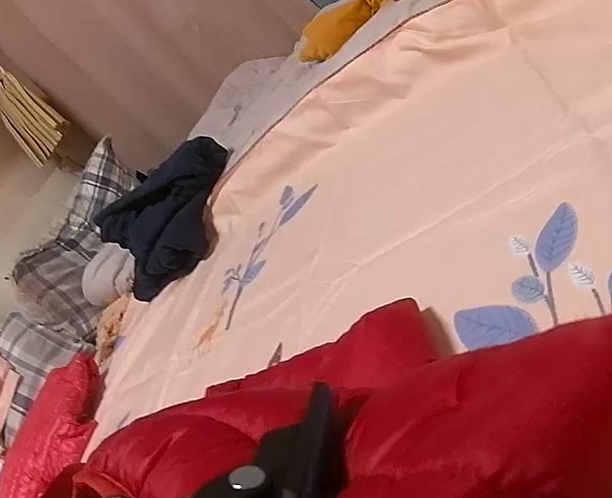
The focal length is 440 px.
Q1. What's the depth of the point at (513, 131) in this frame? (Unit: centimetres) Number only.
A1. 29.1

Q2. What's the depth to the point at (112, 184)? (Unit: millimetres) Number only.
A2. 1347

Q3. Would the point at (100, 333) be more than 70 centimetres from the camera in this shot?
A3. Yes

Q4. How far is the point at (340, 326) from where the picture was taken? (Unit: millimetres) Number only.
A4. 305

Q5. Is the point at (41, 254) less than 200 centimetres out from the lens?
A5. Yes

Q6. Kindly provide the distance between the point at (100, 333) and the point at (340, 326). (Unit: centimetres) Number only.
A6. 84.9

